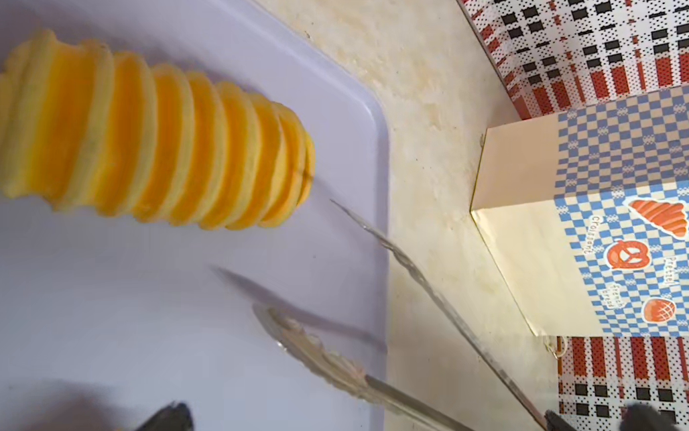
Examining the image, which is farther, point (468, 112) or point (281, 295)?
point (468, 112)

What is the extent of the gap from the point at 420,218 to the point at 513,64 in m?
0.457

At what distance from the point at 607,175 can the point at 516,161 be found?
4.50 inches

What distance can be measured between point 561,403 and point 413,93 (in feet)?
2.151

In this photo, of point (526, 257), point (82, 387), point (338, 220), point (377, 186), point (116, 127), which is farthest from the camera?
point (526, 257)

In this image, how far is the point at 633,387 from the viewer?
29.40 inches

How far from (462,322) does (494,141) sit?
9.52 inches

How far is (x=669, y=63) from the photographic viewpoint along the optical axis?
0.658 meters

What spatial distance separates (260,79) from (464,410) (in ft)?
1.213

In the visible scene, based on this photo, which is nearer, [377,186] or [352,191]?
[352,191]

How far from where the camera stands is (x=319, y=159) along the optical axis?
1.060 feet

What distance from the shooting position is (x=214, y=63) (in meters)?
0.260

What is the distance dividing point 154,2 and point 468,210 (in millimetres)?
398

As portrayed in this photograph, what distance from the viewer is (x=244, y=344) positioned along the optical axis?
260 mm

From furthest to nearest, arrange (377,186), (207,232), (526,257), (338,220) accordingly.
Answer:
(526,257), (377,186), (338,220), (207,232)

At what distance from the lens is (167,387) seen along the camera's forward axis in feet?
0.741

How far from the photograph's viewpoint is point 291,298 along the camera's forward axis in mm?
290

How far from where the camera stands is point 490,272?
57.1cm

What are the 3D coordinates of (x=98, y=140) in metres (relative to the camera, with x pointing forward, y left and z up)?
(0.169, 0.084, 0.025)

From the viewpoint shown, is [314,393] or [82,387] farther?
[314,393]

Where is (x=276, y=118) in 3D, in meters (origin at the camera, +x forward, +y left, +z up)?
(0.236, 0.033, 0.048)

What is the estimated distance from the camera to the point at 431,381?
1.389 feet

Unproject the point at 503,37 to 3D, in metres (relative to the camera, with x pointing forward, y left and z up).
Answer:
(0.702, -0.266, 0.276)
